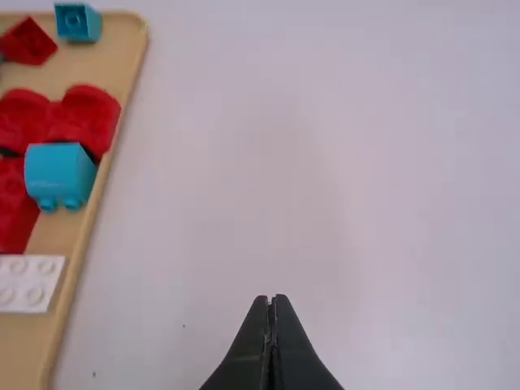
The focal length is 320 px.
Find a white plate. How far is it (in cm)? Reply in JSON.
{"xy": [30, 283], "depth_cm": 18.1}
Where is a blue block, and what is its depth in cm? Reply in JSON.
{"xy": [59, 174], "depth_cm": 20.0}
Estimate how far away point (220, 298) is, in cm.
18.7
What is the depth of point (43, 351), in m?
0.160
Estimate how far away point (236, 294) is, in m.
0.188
